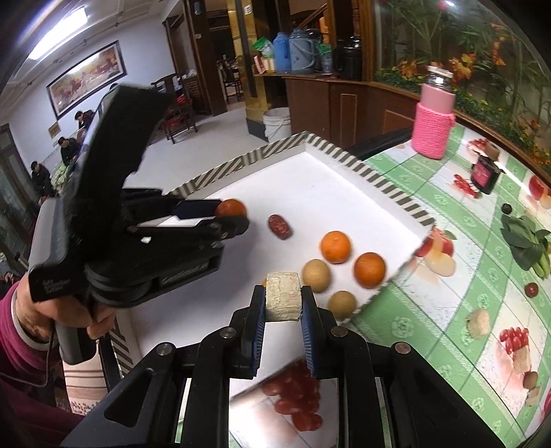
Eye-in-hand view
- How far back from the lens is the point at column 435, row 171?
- 295 mm
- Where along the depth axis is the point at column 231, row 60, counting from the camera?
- 3112 mm
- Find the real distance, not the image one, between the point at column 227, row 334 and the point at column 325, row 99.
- 1438 mm
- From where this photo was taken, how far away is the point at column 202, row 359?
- 62 mm
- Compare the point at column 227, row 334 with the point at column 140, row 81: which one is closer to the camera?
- the point at column 227, row 334
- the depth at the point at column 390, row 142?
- 354 mm
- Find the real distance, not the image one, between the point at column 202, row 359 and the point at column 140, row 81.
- 4836 mm
